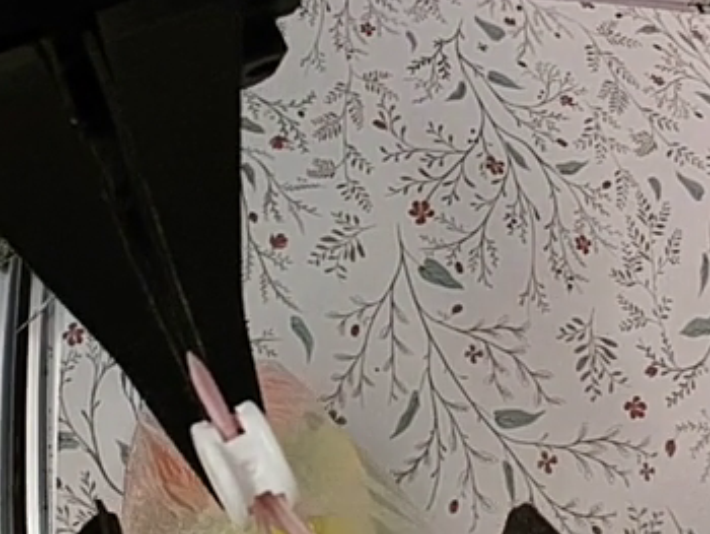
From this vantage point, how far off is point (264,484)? 94 millimeters
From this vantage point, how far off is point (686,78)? 603 millimeters
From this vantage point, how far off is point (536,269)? 485 millimeters
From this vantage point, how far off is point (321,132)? 509 millimeters
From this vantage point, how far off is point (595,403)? 448 millimeters
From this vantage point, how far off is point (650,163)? 546 millimeters
